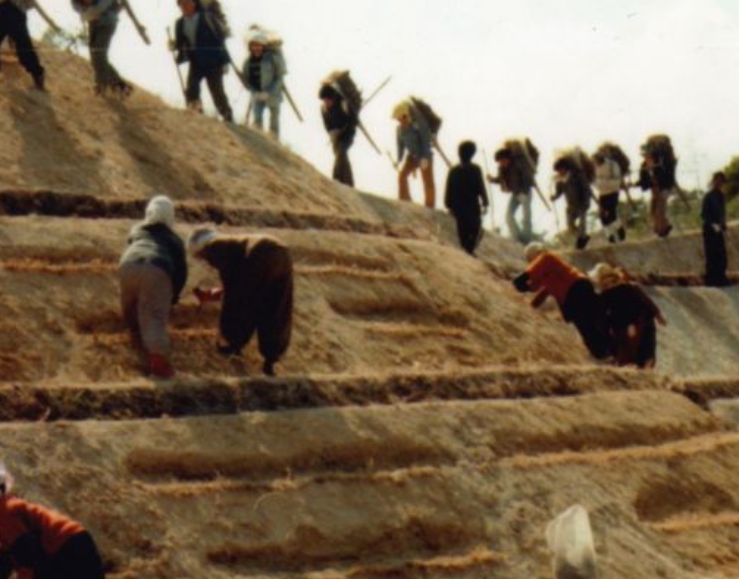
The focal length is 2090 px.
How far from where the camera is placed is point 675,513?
2045 cm

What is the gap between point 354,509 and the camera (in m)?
17.3

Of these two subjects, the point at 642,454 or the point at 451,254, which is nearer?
the point at 642,454

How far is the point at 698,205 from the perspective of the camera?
49.7 metres

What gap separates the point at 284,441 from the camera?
57.7ft

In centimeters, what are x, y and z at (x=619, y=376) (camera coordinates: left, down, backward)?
(-277, 97, -2320)

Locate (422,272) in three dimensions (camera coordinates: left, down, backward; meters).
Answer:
(-0.61, -0.19, -24.11)

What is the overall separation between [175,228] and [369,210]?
6.23 m

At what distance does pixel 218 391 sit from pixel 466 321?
575cm

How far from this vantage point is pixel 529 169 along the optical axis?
103 ft

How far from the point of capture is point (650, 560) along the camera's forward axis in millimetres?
18983

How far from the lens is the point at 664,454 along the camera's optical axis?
21.4 m

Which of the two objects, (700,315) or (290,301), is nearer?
(290,301)

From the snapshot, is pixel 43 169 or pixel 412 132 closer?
pixel 43 169

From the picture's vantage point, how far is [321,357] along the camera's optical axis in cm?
2033

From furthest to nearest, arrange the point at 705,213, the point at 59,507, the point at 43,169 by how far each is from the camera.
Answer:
the point at 705,213 > the point at 43,169 > the point at 59,507

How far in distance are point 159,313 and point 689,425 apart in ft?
23.4

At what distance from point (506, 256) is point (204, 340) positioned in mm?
11489

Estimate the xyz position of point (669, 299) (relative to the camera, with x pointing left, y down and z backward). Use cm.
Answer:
(-449, 14, -3133)

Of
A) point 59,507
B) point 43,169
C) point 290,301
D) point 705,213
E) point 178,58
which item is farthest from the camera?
point 705,213

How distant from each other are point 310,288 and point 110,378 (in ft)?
13.6

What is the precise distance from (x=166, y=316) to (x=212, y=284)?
249cm

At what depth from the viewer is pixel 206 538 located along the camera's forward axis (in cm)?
1601
